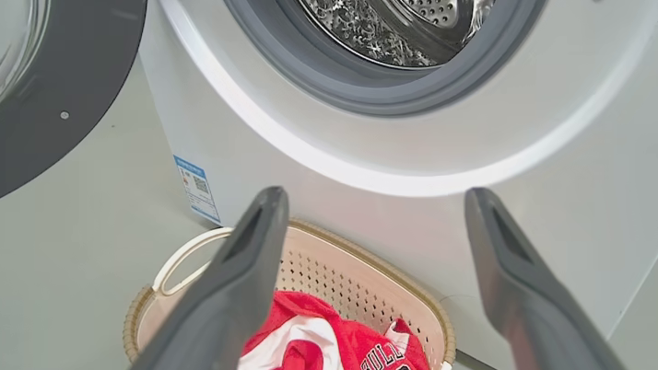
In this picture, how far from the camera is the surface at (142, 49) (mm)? Maybe 554 mm.
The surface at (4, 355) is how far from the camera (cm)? It's 57.9 cm away.
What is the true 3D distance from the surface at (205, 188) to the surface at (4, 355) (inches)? 12.8 in or so.
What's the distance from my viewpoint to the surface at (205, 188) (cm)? I'd estimate 65.2 cm.
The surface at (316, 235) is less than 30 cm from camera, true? No
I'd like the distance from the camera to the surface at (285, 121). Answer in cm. It's roughly 49.8 cm from the lens.
